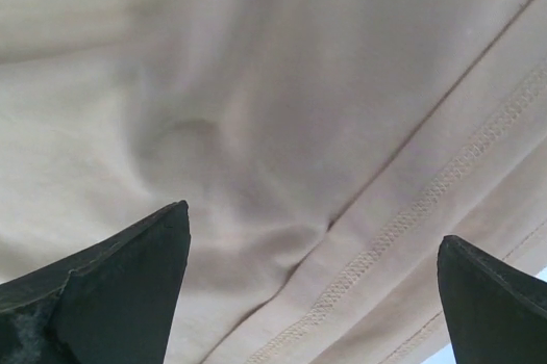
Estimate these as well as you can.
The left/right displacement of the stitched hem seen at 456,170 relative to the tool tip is 6 centimetres right.
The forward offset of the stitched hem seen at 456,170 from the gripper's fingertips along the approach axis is 3 centimetres.
